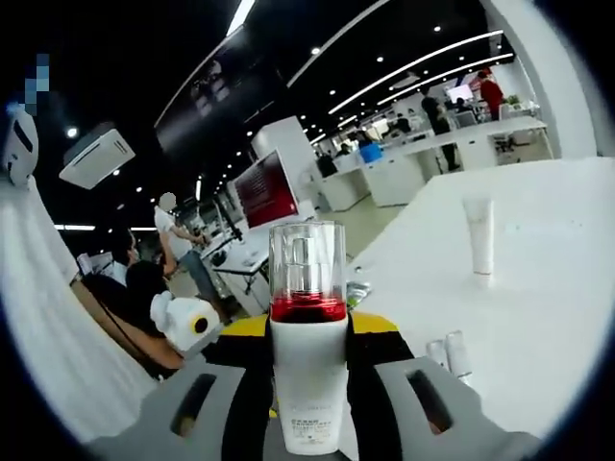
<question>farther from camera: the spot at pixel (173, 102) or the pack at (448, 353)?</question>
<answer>the spot at pixel (173, 102)</answer>
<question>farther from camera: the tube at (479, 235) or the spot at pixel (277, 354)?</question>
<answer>the tube at (479, 235)</answer>
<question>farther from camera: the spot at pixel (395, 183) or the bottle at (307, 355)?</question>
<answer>the spot at pixel (395, 183)</answer>
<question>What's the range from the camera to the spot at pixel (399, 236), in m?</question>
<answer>0.626m</answer>
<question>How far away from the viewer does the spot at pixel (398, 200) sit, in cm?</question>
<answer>281.5cm</answer>
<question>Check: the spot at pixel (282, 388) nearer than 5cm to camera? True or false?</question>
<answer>false</answer>
